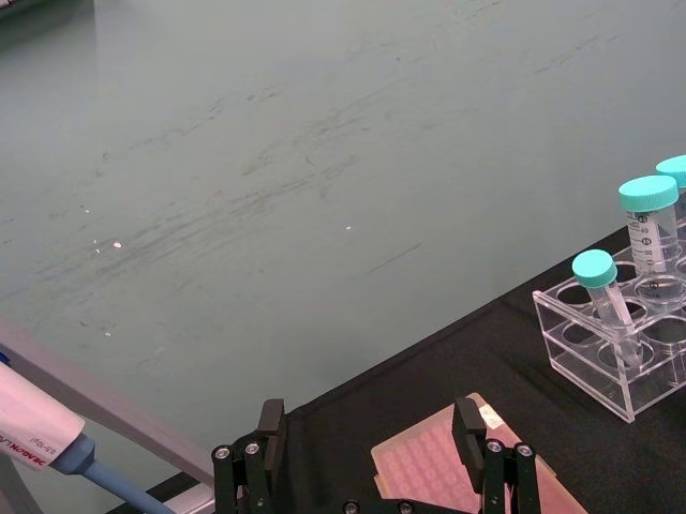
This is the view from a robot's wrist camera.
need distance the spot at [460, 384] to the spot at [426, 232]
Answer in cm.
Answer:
~33.5cm
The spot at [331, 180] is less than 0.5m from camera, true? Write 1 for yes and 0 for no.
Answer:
0
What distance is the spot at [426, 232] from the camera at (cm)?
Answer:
~70.4cm
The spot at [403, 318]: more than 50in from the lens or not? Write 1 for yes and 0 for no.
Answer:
0
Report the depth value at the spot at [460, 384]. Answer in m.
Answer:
~0.410m
